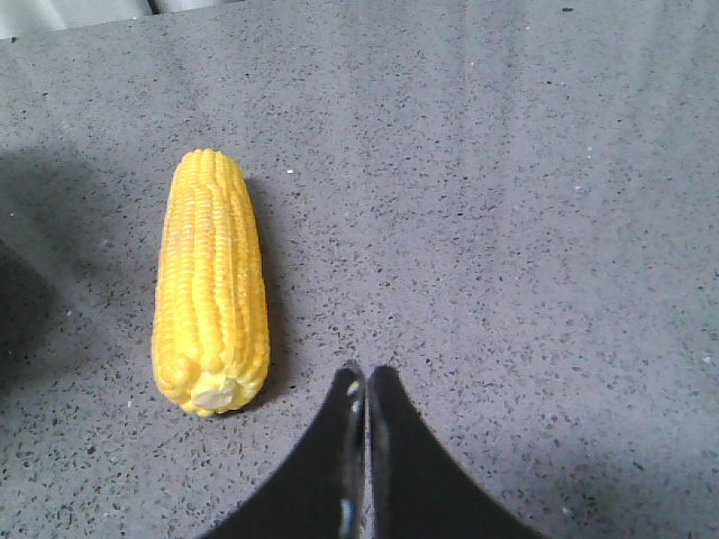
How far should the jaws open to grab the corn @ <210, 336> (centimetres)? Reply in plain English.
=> The span of the corn @ <210, 336> from edge to edge is 4.8 centimetres.
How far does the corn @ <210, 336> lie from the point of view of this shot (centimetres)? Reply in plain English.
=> From the viewpoint of this photo, the corn @ <210, 336> is 22.8 centimetres away.
